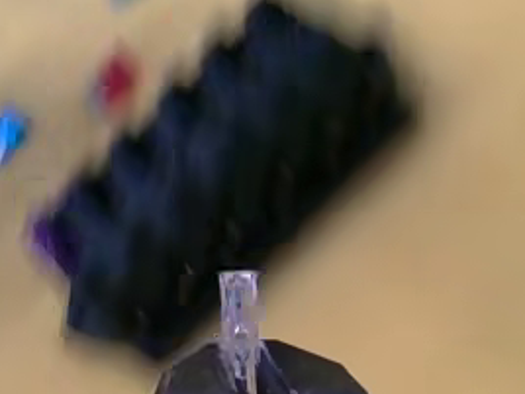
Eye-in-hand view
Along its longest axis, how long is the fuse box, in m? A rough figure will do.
0.11

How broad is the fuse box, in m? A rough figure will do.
0.05

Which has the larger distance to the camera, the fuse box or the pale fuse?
fuse box

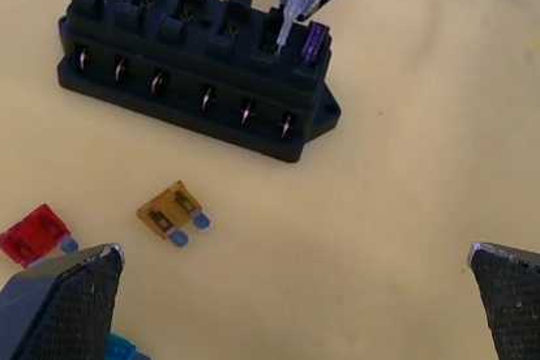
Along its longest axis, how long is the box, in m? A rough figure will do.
0.10

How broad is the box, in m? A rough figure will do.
0.05

